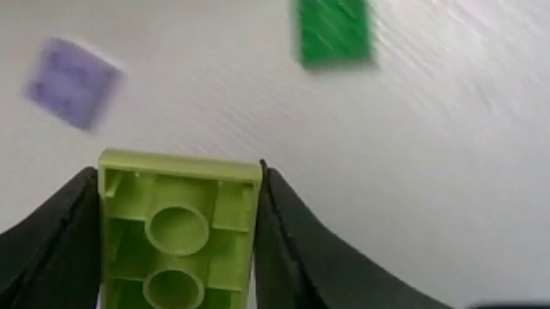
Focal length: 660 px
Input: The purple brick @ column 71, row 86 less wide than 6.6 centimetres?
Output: Yes
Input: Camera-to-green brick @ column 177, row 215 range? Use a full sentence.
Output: Looking through the camera, the green brick @ column 177, row 215 is about 13.7 centimetres away.
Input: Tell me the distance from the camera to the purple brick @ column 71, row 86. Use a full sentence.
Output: The purple brick @ column 71, row 86 sits 30.2 centimetres from the camera.
